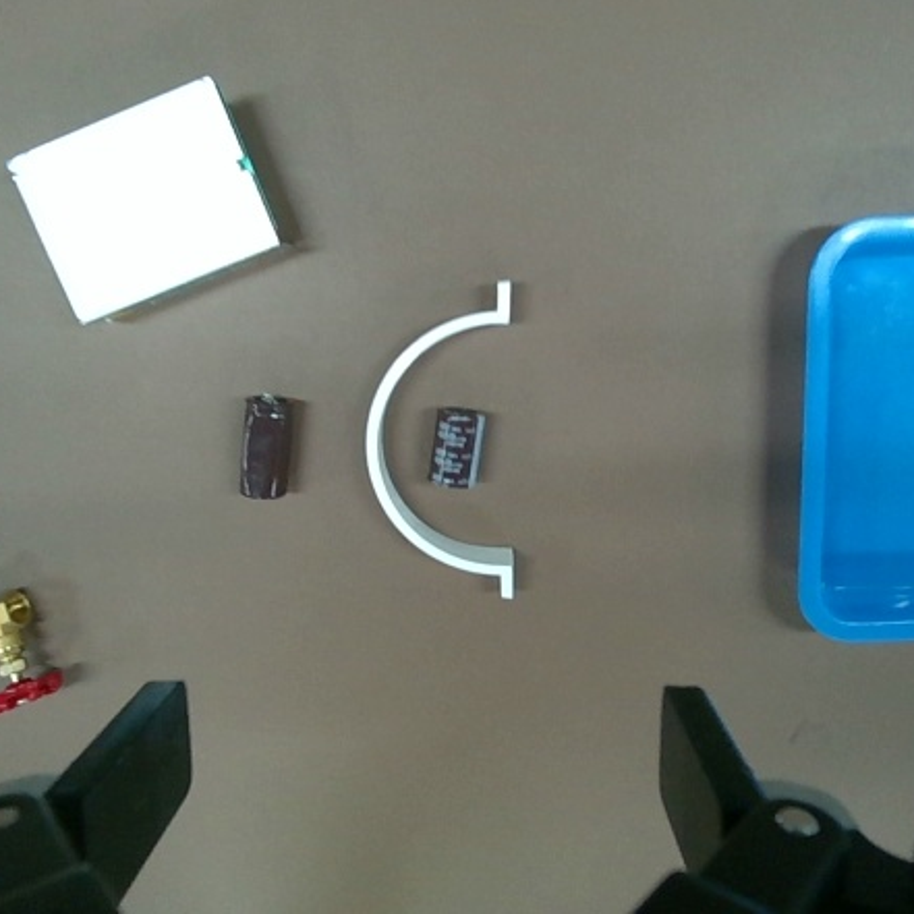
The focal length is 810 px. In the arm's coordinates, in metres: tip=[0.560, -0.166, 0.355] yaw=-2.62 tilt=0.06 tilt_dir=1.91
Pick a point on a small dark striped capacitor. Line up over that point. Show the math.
Small dark striped capacitor: at (457, 448)
Where the gripper would land: (464, 448)
Offset right in the image ≈ -0.004 m
Offset up in the image ≈ -0.001 m
Image right, in the arm's axes = (cos(yaw), sin(yaw)) = (cos(-2.62), sin(-2.62)) = (-0.867, -0.498)
Image up, in the arm's axes = (-sin(yaw), cos(yaw)) = (0.498, -0.867)
Move = offset right · image right + offset up · image up = -0.004 · (-0.867, -0.498) + (-0.001) · (0.498, -0.867) = (0.003, 0.003) m
New position = tip + move = (0.560, -0.166) + (0.003, 0.003) = (0.563, -0.163) m
Distance to move = √(0.003² + 0.003²) = 0.004 m
Lined up to begin with (within 0.02 m)? 0.004 < 0.02, so yes
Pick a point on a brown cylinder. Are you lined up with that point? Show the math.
Brown cylinder: at (264, 448)
Where the gripper would land: (464, 448)
Offset right in the image ≈ -0.124 m
Offset up in the image ≈ 0.001 m
Image right, in the arm's axes = (cos(yaw), sin(yaw)) = (cos(-2.62), sin(-2.62)) = (-0.867, -0.498)
Image up, in the arm's axes = (-sin(yaw), cos(yaw)) = (0.498, -0.867)
Move = offset right · image right + offset up · image up = -0.124 · (-0.867, -0.498) + 0.001 · (0.498, -0.867) = (0.108, 0.061) m
New position = tip + move = (0.560, -0.166) + (0.108, 0.061) = (0.668, -0.105) m
Distance to move = √(0.108² + 0.061²) = 0.124 m
Lined up (within 0.02 m)? 0.124 ≥ 0.02, so no
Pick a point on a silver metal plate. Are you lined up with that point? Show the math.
Silver metal plate: at (148, 200)
Where the gripper would land: (464, 448)
Offset right in the image ≈ -0.177 m
Offset up in the image ≈ 0.149 m
Image right, in the arm's axes = (cos(yaw), sin(yaw)) = (cos(-2.62), sin(-2.62)) = (-0.867, -0.498)
Image up, in the arm's axes = (-sin(yaw), cos(yaw)) = (0.498, -0.867)
Move = offset right · image right + offset up · image up = -0.177 · (-0.867, -0.498) + 0.149 · (0.498, -0.867) = (0.228, -0.041) m
New position = tip + move = (0.560, -0.166) + (0.228, -0.041) = (0.788, -0.207) m
Distance to move = √(0.228² + (-0.041)²) = 0.232 m
Lined up (within 0.02 m)? 0.232 ≥ 0.02, so no
